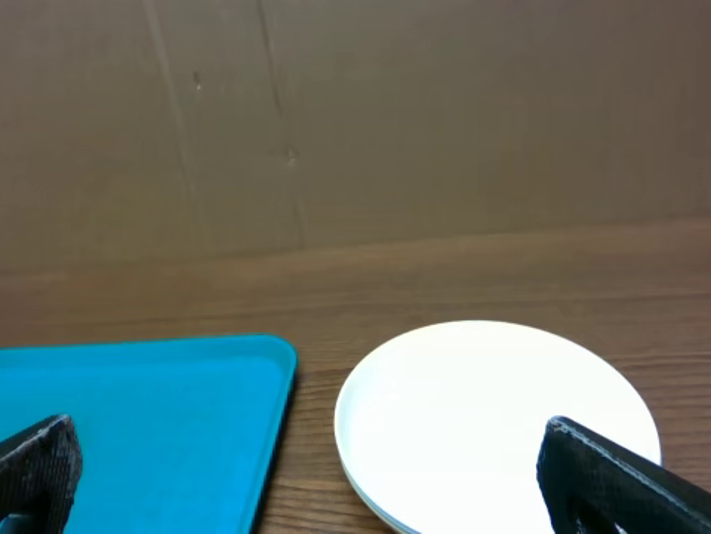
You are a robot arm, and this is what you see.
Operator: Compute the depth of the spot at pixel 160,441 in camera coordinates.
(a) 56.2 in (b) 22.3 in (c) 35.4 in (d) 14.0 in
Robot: (d) 14.0 in
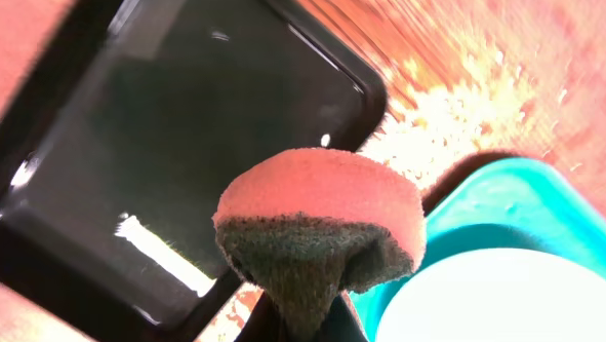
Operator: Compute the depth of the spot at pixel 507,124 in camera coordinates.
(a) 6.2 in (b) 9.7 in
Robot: (b) 9.7 in
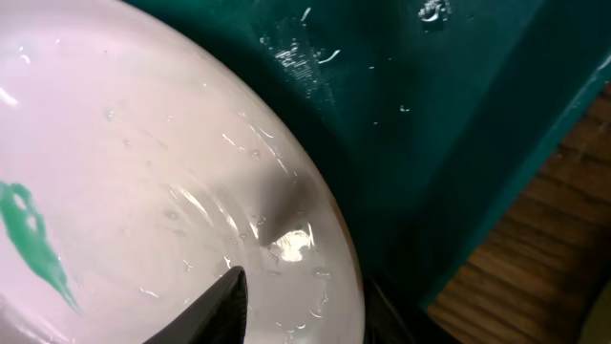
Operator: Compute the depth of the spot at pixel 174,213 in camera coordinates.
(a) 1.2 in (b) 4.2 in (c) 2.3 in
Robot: (b) 4.2 in
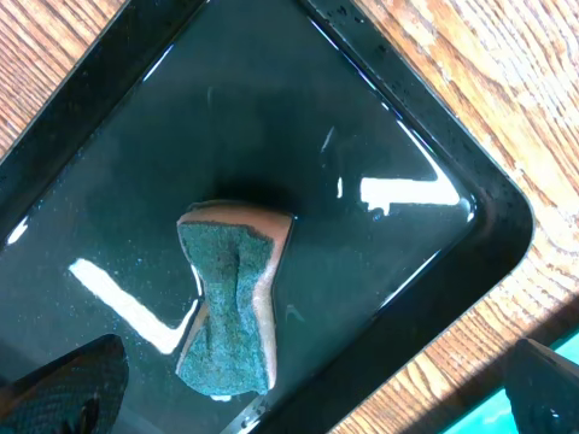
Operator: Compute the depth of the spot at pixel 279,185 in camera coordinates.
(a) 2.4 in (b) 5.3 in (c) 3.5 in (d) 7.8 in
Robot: (d) 7.8 in
